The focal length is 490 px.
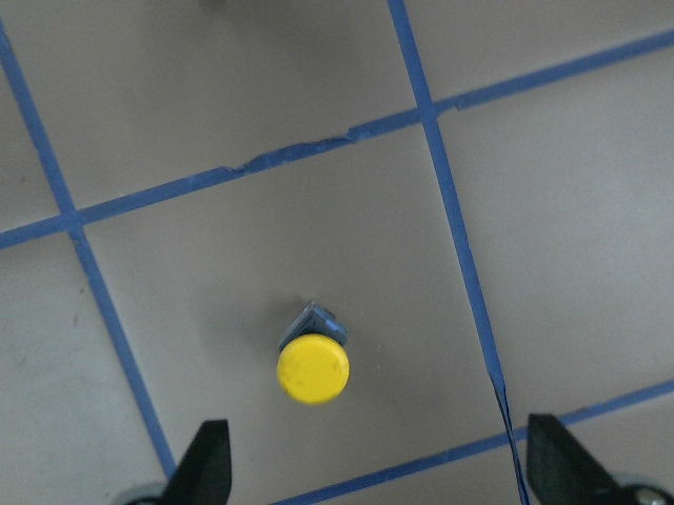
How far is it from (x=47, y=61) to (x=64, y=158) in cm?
5.9

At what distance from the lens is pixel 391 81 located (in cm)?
31.1

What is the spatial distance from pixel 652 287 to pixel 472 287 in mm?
128

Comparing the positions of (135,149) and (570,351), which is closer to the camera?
(135,149)

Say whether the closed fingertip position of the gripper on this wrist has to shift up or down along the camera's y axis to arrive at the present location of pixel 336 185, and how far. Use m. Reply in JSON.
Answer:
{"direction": "up", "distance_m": 0.101}

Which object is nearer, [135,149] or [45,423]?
[135,149]

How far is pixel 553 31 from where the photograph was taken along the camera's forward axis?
31.2 cm

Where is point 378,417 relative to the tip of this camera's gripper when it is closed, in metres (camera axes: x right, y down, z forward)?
(0.016, 0.059, 0.186)

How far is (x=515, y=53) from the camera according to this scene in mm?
313

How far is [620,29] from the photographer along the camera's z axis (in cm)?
31.4

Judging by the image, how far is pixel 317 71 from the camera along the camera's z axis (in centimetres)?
30.8

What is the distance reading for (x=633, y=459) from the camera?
359 mm

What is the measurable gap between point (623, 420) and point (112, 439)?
36.4 cm

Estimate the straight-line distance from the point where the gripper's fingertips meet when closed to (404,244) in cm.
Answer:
18.2

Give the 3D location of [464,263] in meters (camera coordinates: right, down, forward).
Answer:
(0.085, 0.007, 0.332)

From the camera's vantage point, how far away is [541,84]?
317 millimetres

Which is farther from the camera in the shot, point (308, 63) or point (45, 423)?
point (45, 423)

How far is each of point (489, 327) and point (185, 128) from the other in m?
0.241

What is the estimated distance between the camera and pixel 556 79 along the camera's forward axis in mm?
317

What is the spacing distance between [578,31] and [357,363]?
262mm

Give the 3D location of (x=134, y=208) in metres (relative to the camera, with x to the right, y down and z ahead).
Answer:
(-0.132, -0.028, 0.315)

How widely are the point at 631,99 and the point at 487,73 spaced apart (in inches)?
3.89

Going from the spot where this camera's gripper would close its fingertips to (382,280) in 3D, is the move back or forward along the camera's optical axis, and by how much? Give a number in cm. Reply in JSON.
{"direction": "forward", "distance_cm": 17.1}

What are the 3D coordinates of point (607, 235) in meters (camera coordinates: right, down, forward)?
(0.183, -0.012, 0.334)

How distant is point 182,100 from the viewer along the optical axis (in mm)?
306
